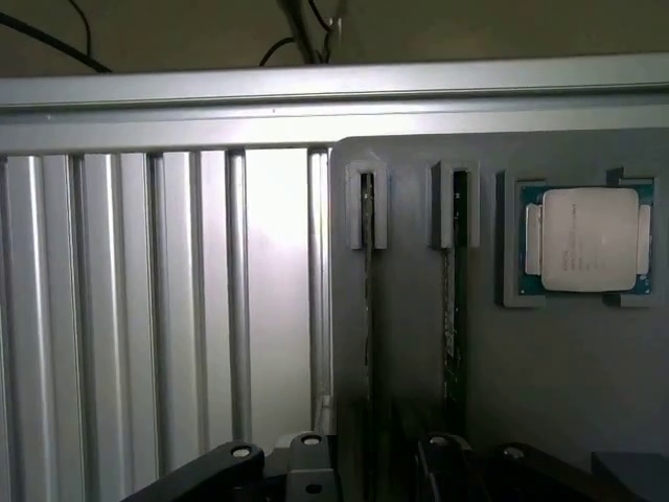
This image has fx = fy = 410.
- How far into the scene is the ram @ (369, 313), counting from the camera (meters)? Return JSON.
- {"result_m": 0.179}
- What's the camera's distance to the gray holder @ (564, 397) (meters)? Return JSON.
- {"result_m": 0.182}
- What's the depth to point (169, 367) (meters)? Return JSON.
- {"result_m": 0.209}
